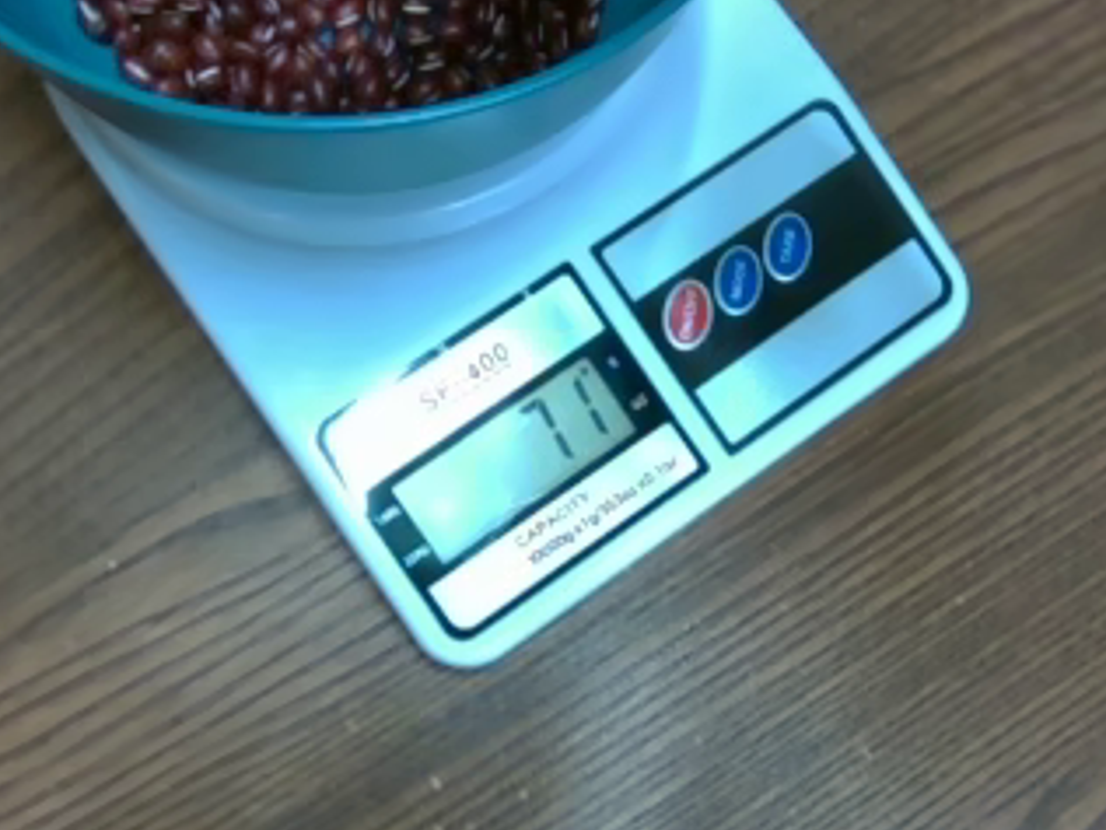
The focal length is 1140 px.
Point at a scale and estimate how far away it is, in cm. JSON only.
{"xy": [544, 341], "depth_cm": 24.9}
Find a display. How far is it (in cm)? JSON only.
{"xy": [551, 436], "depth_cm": 24.8}
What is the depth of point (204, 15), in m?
0.226
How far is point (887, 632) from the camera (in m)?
0.265
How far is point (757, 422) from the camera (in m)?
0.254
